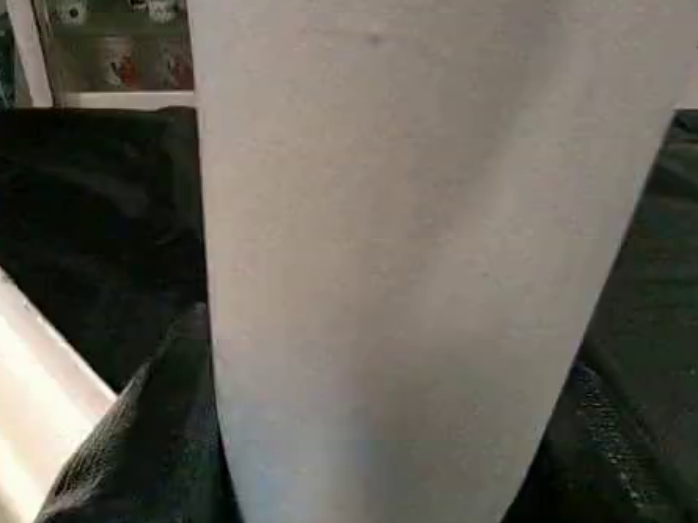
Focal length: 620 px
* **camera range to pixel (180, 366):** 76 millimeters
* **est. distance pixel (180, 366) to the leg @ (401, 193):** 42 millimeters
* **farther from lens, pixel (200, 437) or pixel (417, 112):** pixel (200, 437)
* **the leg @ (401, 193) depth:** 49 millimeters
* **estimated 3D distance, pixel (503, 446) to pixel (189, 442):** 33 millimeters
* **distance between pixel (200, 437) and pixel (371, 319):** 26 millimeters
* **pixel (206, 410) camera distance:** 70 millimeters
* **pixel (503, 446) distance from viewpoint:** 66 millimeters
